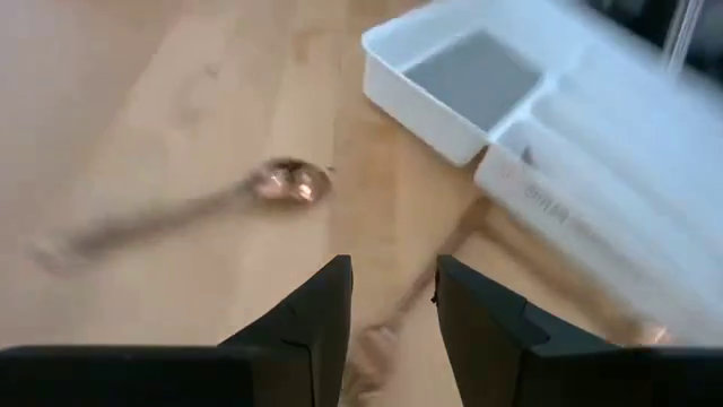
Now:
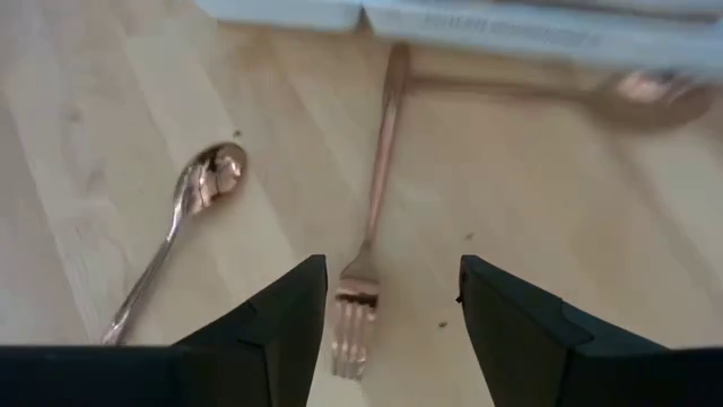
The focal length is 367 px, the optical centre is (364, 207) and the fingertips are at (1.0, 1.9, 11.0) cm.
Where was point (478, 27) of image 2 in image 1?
[559, 218]
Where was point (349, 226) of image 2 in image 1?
[386, 295]
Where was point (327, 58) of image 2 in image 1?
[429, 171]
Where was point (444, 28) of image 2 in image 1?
[532, 206]
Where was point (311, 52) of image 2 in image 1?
[420, 160]
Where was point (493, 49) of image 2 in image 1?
[556, 241]
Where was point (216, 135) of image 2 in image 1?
[313, 158]
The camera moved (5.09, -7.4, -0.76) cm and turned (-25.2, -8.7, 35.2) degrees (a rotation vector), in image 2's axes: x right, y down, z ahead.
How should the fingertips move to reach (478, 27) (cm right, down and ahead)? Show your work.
Same point in image 1: (559, 218)
Lens distortion: small
With the camera's turn undone = (559, 218) rotated by (25.2, 8.7, -35.2) degrees = (583, -127)
Disparity in y = -127 - 27 = -154 px
Pixels from centre = -127 - 207 = -334 px
Depth = (focal length * move down - pixels from centre * move ahead) / disparity = (367 * (-7.4) - (-334) * (-0.76)) / (-154) = (-2715.8 - 253.84) / (-154) = -2969.64 / (-154) = 19.3 cm
Right of the camera = (x - centre x) * depth / focal length = (478 - 364) * 19.3 / 367 = 6.0 cm
Down from the camera = (y - centre y) * depth / focal length = (27 - 207) * 19.3 / 367 = -9.5 cm
From the fingertips = (right, down, depth) - fingertips = (6.0, -9.5, 19.3) - (1.0, 1.9, 11.0) = (5.0, -11.4, 8.3) cm
Would closing now pinch that exact spot? no
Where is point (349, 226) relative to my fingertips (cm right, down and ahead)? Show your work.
Same point in image 1: (386, 295)
Lens distortion: small
With the camera's turn undone = (386, 295) rotated by (25.2, 8.7, -35.2) degrees = (439, 94)
Disparity in y = 94 - 226 = -132 px
Pixels from centre = 94 - 207 = -113 px
Depth = (focal length * move down - pixels from centre * move ahead) / disparity = (367 * (-7.4) - (-113) * (-0.76)) / (-132) = (-2715.8 - 85.88) / (-132) = -2801.68 / (-132) = 21.2 cm
Right of the camera = (x - centre x) * depth / focal length = (349 - 364) * 21.2 / 367 = -0.9 cm
Down from the camera = (y - centre y) * depth / focal length = (226 - 207) * 21.2 / 367 = 1.1 cm
From the fingertips = (right, down, depth) - fingertips = (-0.9, 1.1, 21.2) - (1.0, 1.9, 11.0) = (-1.9, -0.8, 10.2) cm
Would closing now pinch that exact spot? no
